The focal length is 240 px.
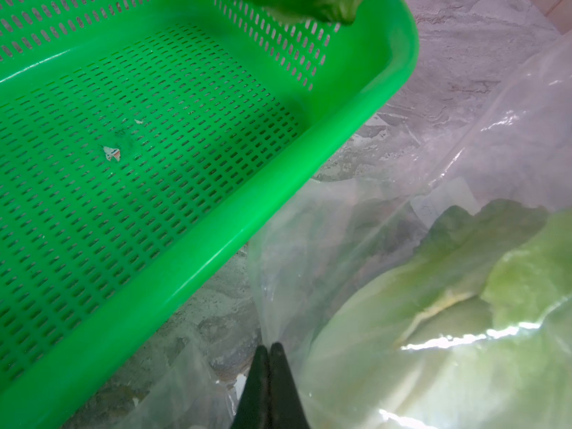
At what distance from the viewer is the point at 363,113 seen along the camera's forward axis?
12.0 cm

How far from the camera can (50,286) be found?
0.14 m

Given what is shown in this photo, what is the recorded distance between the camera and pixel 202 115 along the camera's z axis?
0.21 metres

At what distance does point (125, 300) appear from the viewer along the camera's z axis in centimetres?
7.0

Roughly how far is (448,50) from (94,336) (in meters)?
0.43

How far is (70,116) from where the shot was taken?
0.597ft

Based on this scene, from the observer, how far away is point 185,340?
0.494 feet

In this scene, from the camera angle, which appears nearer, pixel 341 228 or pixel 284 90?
pixel 341 228

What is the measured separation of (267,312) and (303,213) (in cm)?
7.8

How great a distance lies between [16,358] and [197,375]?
0.10 m

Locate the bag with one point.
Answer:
(548, 111)

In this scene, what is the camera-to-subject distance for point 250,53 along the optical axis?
233mm

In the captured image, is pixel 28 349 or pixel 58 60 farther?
pixel 58 60

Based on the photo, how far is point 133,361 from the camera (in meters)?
0.14

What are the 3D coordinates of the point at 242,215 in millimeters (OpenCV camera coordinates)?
(-16, 1, 87)

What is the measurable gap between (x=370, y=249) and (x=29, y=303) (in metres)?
0.24

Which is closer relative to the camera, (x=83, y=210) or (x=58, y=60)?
(x=83, y=210)

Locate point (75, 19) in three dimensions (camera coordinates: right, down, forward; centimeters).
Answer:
(-16.9, -14.8, 18.6)
